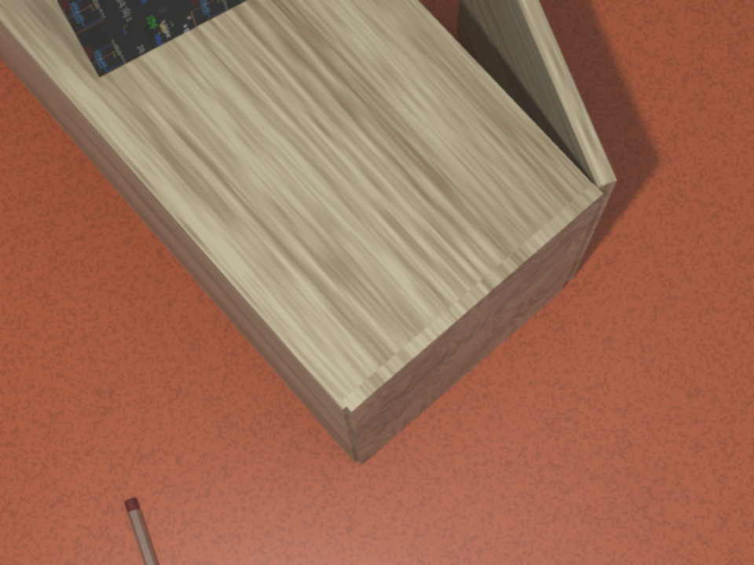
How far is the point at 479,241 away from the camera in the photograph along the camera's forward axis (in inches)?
42.75

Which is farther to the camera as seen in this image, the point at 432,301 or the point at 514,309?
the point at 514,309

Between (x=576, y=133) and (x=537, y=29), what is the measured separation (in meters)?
0.08

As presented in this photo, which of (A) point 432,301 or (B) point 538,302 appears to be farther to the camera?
(B) point 538,302

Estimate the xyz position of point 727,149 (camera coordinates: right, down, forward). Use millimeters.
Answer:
(307, -116, 1406)

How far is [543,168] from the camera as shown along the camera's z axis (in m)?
1.10

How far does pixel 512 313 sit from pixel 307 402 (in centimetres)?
18.4

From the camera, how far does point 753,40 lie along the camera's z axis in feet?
4.69

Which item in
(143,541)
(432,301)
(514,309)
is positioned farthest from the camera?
(143,541)

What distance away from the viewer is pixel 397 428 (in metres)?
1.31

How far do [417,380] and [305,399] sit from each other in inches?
5.90

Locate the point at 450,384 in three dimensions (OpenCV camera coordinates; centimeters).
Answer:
(6.1, 8.5, 134.1)

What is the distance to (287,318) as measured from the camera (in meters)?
1.07

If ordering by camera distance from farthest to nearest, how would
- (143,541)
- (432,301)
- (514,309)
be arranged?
(143,541) > (514,309) > (432,301)

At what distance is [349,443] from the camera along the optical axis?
1231mm

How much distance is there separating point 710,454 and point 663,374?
0.253 ft

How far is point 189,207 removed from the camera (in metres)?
1.09

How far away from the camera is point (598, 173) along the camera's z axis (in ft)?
3.59

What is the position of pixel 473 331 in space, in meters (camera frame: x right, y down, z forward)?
(0.070, 0.036, 1.176)

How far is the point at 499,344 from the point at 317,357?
0.33m

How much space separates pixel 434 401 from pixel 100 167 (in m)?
0.34

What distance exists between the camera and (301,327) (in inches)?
42.28
